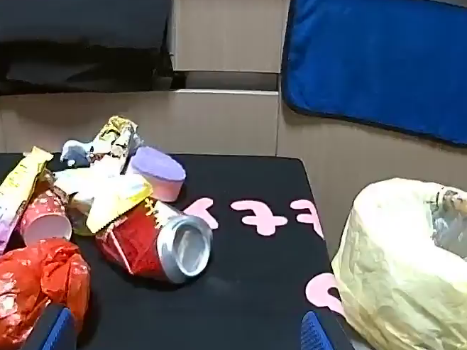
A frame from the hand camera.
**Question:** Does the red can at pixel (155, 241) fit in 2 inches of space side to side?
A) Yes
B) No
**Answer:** B

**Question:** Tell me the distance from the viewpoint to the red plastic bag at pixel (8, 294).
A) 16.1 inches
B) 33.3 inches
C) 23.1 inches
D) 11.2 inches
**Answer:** D

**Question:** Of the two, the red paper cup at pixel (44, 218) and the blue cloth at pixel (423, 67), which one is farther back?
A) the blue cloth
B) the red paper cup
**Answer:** A

